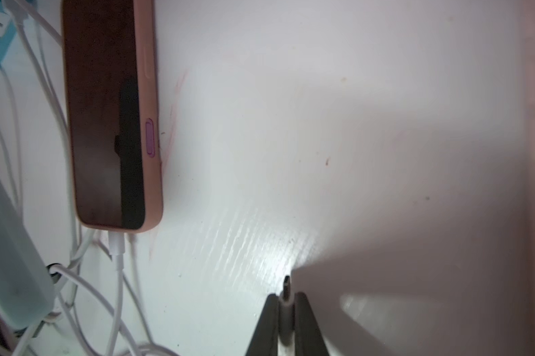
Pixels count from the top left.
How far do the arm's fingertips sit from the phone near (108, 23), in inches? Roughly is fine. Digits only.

7

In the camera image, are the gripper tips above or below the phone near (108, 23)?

below

